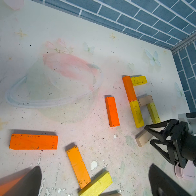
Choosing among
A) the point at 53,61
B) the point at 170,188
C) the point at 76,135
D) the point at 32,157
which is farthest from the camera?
the point at 53,61

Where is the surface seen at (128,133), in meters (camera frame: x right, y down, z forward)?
(0.099, 0.112, 0.362)

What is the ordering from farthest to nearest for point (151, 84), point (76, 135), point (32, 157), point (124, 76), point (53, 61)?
point (151, 84), point (124, 76), point (53, 61), point (76, 135), point (32, 157)

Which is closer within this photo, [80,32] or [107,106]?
[107,106]

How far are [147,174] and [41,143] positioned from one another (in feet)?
1.13

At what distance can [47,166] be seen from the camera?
0.23m

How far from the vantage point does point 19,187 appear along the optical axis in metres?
0.07

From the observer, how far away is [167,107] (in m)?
0.52

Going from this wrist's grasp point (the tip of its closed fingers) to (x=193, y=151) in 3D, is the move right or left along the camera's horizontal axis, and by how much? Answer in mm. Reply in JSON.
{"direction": "right", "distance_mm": 211}

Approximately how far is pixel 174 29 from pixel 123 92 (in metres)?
0.46

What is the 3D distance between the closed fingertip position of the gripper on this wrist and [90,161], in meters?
0.21

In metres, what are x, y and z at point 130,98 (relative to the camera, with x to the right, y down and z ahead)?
(0.115, 0.002, 0.393)

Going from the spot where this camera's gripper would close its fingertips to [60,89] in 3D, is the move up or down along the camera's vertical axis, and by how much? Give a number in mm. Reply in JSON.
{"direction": "up", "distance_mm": 76}

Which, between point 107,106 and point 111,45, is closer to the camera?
point 107,106

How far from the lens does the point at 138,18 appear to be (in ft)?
1.59

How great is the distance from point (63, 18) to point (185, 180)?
736 mm

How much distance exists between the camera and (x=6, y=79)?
0.791 feet

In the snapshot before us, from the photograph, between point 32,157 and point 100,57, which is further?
point 100,57

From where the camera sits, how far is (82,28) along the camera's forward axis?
0.39 meters

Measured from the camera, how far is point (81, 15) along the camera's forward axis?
420mm

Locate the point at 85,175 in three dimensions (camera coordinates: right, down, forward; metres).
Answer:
(-0.030, 0.172, 0.250)

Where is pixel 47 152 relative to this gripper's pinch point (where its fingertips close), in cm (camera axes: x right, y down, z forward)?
(-11.0, 6.1, 14.6)

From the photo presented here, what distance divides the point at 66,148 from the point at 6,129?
13.0 centimetres

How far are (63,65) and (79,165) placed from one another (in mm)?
252

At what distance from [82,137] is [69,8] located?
40.6 centimetres

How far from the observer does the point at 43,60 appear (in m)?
0.29

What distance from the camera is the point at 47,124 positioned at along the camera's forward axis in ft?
0.83
